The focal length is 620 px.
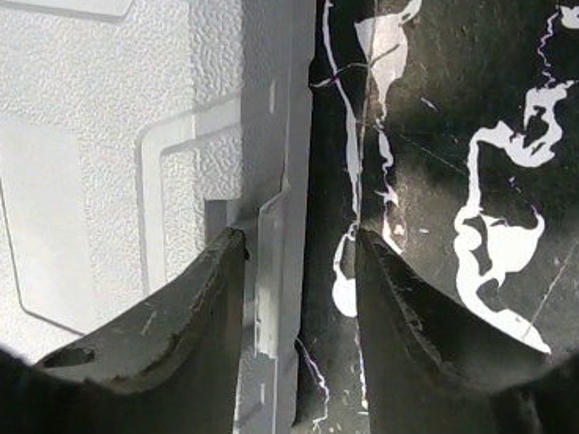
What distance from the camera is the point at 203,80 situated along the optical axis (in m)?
0.131

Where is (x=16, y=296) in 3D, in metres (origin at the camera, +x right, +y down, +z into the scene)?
(-0.081, 0.023, 0.186)

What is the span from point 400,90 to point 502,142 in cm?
2.9

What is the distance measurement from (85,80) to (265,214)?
0.052 m

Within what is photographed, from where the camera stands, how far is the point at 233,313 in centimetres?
12.1

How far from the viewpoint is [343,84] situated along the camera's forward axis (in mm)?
166

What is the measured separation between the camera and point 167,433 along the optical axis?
0.066 meters

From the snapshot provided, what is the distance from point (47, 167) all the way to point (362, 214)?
0.086 meters

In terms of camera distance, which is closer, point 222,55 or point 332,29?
point 222,55

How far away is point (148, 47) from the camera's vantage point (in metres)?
0.130

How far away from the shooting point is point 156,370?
72 mm

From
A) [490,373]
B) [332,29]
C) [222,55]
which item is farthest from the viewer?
[332,29]

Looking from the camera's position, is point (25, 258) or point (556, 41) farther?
point (25, 258)

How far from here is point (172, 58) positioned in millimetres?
130

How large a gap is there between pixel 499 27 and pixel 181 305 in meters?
0.099

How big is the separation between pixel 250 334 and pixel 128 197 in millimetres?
49

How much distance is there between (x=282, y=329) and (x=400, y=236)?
0.043m

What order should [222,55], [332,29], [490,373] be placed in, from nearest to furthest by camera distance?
[490,373] < [222,55] < [332,29]

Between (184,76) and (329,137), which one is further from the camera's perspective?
(329,137)

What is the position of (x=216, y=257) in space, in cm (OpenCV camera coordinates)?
(-1.4, 0.8, 12.3)

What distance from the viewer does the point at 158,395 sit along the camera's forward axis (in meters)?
0.062

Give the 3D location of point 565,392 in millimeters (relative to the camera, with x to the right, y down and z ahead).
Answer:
(17, 11, 38)

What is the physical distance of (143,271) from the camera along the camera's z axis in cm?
15.8
